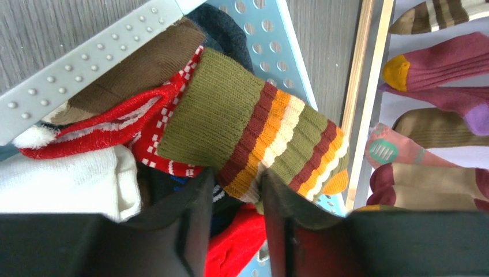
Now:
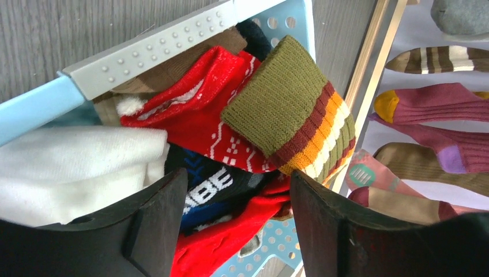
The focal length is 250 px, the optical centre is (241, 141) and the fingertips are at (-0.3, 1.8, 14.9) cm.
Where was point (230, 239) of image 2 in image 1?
[234, 251]
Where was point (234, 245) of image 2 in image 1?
[243, 255]
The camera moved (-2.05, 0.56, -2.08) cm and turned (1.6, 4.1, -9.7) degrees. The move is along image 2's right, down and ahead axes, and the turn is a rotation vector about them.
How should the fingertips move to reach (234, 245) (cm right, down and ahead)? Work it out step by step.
Same point in image 1: (243, 255)
Lens distortion: small
With the camera's turn undone = (243, 255) rotated by (-1.6, -4.1, 9.7) degrees = (205, 261)
Disparity in x = 205 − 234 = -29 px
Pixels from centre = 205 − 241 = -36 px
Depth = (focal length × move right − pixels from centre × move ahead) ÷ disparity = (250 × (-2.05) − (-36) × (-2.08)) ÷ (-29) = (-512.5 − 74.88) ÷ (-29) = -587.38 ÷ (-29) = 20.3 cm
Right of the camera = (x − centre x) × depth ÷ focal length = (234 − 241) × 20.3 ÷ 250 = -0.6 cm
Down from the camera = (y − centre y) × depth ÷ focal length = (245 − 141) × 20.3 ÷ 250 = 8.4 cm
Offset = (right, down, depth) − fingertips = (-0.6, 8.4, 20.3) − (-0.3, 1.8, 14.9) = (-0.3, 6.6, 5.4) cm
Would closing now pinch that exact spot? no
